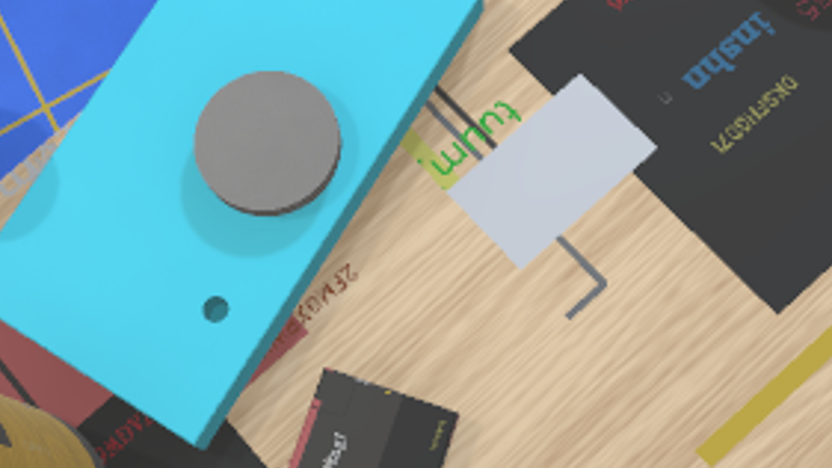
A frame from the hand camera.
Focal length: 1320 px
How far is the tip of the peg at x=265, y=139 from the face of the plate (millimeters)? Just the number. 7
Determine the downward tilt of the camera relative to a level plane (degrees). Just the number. 75
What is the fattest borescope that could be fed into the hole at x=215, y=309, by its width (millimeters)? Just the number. 8
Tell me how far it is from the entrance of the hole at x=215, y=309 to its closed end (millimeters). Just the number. 11
